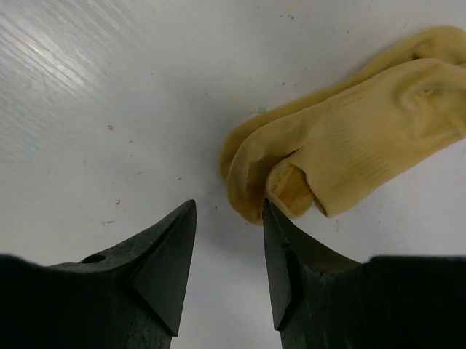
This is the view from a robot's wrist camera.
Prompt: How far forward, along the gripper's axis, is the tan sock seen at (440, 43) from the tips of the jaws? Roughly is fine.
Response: ~3 inches

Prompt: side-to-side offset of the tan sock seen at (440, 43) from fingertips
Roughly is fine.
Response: 5 inches right

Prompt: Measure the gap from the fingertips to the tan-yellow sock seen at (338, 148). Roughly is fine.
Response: ~3 inches

